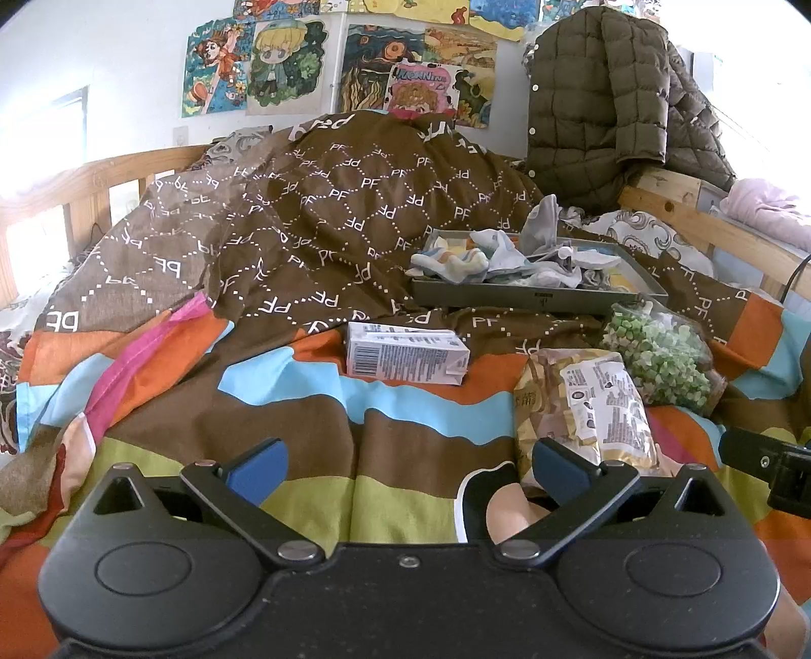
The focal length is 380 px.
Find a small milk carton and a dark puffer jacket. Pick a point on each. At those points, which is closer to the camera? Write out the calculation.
Small milk carton: at (406, 355), depth: about 34.4 cm
Dark puffer jacket: at (609, 107), depth: about 73.2 cm
Depths: 34.4 < 73.2
Closer to the camera: small milk carton
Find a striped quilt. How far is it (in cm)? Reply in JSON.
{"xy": [315, 421], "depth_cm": 23.3}
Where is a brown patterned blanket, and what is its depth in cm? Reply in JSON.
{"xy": [330, 203], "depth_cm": 62.4}
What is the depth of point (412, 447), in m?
0.238
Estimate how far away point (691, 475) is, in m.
0.073
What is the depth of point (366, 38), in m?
0.935
